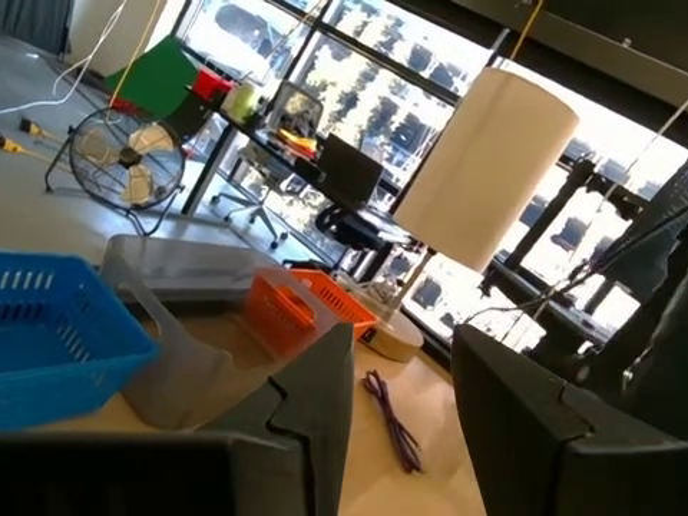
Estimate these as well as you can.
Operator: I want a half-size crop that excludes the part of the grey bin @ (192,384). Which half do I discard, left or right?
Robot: left
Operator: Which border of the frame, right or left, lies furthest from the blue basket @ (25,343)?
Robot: right
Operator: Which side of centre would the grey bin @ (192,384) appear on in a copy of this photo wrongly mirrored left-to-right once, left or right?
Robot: right
